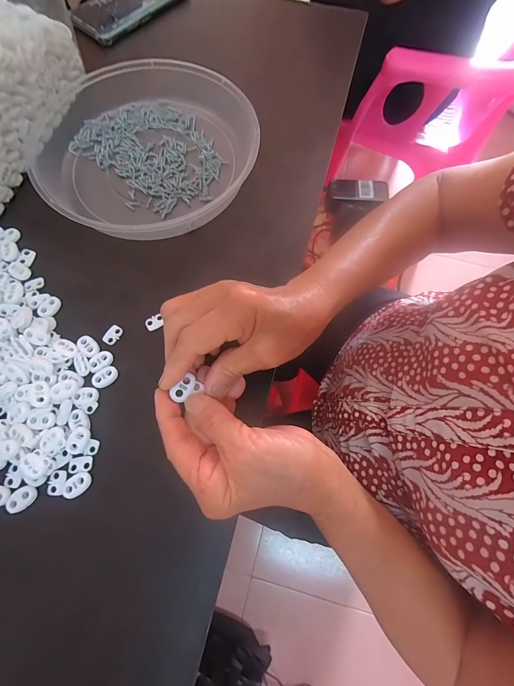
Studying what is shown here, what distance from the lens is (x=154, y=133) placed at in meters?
0.367

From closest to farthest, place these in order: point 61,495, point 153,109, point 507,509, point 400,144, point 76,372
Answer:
point 507,509
point 61,495
point 76,372
point 153,109
point 400,144

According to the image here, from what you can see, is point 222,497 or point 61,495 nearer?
point 222,497

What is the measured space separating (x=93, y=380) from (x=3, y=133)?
10.67 inches

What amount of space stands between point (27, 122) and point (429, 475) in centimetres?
51.8

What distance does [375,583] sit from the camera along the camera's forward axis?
222 millimetres

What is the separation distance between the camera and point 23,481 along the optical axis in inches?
9.65

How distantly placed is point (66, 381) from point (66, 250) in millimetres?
142

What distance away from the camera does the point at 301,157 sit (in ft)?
1.184

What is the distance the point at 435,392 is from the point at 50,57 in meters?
0.514

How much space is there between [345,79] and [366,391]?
16.27 inches

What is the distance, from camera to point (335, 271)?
9.56 inches

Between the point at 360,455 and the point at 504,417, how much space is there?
0.148 meters

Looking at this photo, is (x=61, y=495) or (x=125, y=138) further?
(x=125, y=138)

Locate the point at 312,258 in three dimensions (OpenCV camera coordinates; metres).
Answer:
(0.125, -0.190, 0.688)

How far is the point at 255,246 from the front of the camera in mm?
327

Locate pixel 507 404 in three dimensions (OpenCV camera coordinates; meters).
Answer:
(0.155, 0.038, 0.188)

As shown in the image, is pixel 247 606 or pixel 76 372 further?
pixel 247 606

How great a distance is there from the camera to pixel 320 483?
19.2 centimetres

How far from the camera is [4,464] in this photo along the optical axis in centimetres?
24.7

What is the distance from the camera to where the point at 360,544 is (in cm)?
20.6

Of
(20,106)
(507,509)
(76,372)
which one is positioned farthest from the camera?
(20,106)

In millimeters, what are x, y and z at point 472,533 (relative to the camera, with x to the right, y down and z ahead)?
(137, 121, 193)
